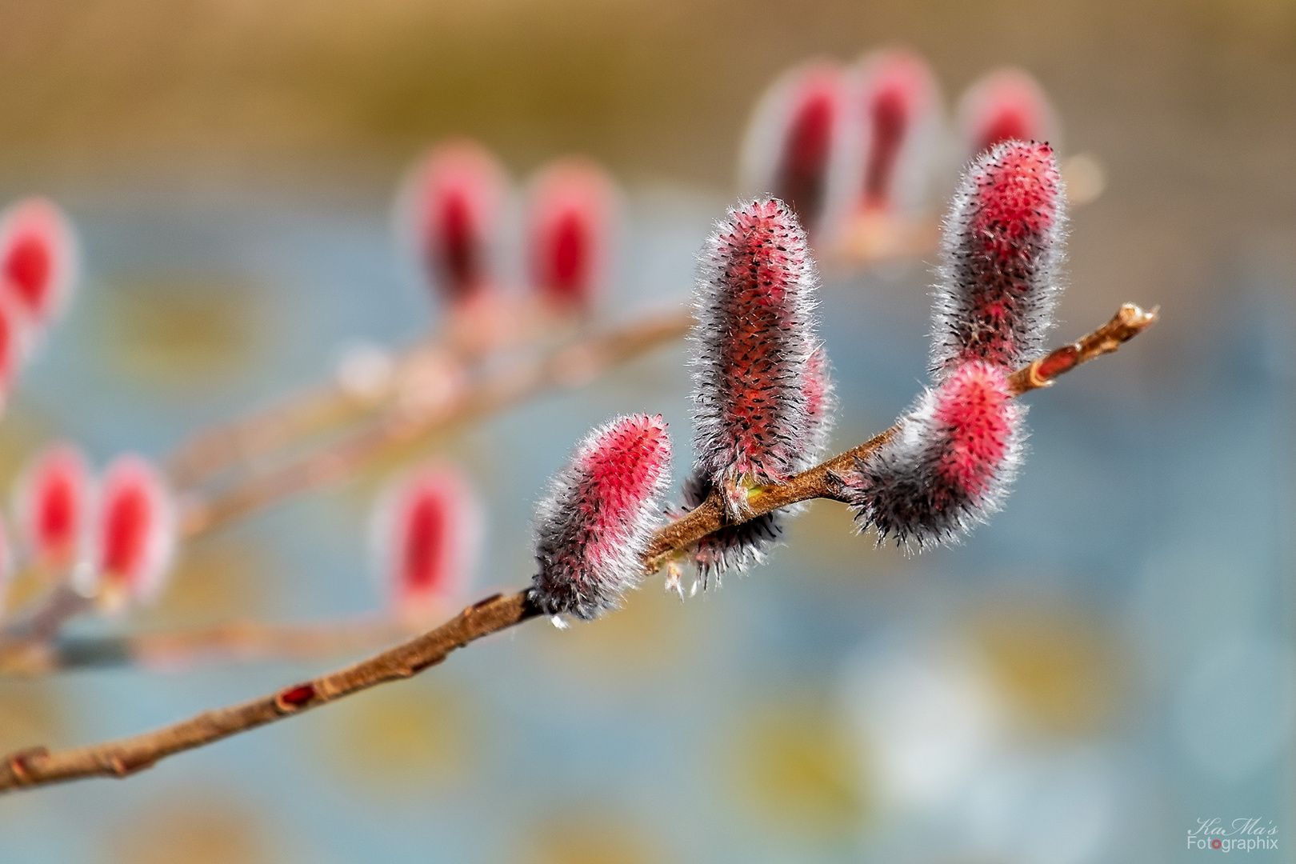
[request] the depth at the fuzzy catkin at [754, 349]?
[reply] About 0.186 m
[request] i need the depth for the point at [726, 446]
[reply] About 0.187 m
[request] Report the depth value at the point at [775, 432].
[reply] About 0.188 m
[request] The point at [775, 432] to the fuzzy catkin at [754, 349], how far?
[reply] About 0.009 m
